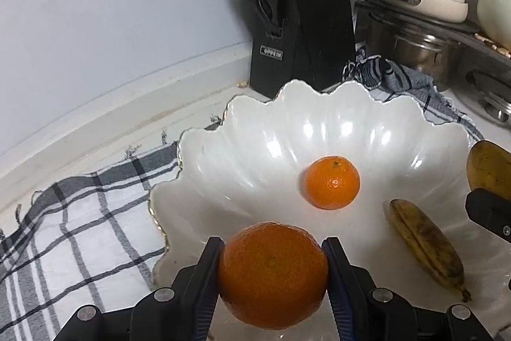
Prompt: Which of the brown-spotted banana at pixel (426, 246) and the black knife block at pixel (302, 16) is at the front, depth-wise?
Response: the brown-spotted banana

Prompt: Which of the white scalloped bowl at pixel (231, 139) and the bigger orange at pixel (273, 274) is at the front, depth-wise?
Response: the bigger orange

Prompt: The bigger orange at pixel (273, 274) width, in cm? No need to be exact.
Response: 4 centimeters

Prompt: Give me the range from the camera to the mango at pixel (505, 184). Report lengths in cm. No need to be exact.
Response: 11 centimeters

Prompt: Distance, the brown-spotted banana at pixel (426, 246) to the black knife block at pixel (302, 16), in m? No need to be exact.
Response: 0.28 meters

